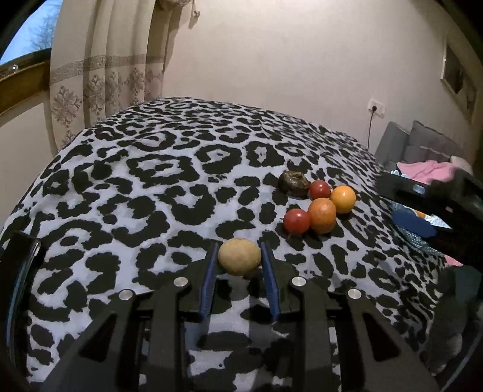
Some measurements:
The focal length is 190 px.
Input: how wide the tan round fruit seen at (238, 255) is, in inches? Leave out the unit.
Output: 1.0
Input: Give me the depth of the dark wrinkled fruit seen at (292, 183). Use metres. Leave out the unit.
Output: 0.227
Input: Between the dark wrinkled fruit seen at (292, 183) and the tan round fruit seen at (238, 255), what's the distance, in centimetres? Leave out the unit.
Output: 14.7
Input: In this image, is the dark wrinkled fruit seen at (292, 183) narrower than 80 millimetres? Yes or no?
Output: yes
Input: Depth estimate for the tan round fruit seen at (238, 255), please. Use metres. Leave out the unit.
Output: 0.109
